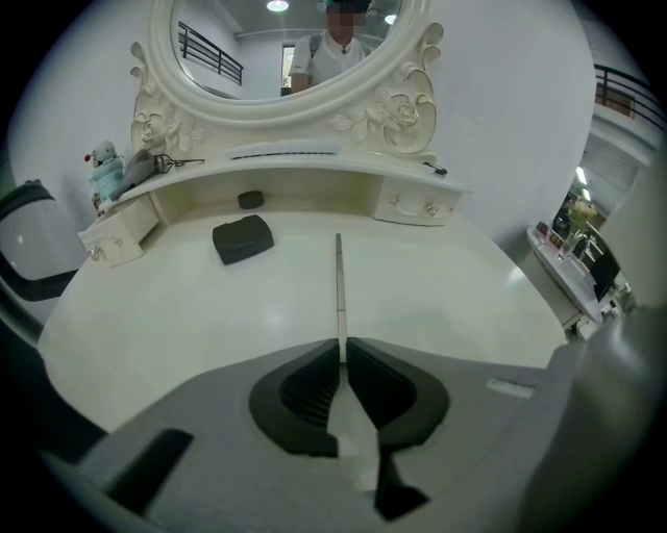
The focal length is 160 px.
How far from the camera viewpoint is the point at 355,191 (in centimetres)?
31.6

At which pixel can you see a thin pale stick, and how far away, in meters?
[340,281], 0.156 meters

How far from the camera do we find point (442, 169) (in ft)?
0.85

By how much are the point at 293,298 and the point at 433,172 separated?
32.3 centimetres

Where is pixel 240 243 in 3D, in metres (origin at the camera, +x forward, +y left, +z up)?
(0.155, 0.106, 0.023)

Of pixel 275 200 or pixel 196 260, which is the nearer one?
pixel 196 260

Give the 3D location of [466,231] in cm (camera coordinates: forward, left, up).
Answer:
(28.5, -28.0, 7.2)

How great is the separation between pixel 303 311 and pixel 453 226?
0.35 metres

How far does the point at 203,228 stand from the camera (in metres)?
0.21

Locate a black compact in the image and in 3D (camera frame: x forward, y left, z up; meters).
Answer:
[244, 238], at (0.160, 0.104, 0.029)

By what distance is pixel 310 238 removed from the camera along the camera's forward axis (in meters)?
0.21

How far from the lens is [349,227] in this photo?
0.24 meters

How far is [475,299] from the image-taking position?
15.0cm

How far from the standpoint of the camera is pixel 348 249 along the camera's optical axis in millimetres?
196

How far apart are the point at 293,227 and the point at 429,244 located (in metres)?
0.21

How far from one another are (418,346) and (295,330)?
9.9cm

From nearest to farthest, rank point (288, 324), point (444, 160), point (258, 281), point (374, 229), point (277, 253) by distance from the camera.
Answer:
point (288, 324) → point (258, 281) → point (277, 253) → point (374, 229) → point (444, 160)

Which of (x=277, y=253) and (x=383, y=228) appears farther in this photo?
(x=383, y=228)

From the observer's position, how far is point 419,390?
48 mm
